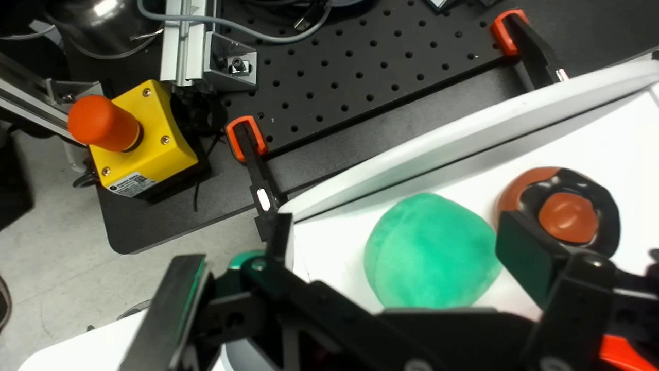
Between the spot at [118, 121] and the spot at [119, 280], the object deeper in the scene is the spot at [119, 280].
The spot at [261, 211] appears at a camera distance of 31 cm.
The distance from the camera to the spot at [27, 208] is 117 cm.
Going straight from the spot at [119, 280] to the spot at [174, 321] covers 118 cm.
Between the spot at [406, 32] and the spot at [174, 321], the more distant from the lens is the spot at [406, 32].
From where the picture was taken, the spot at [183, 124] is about 35 cm away.
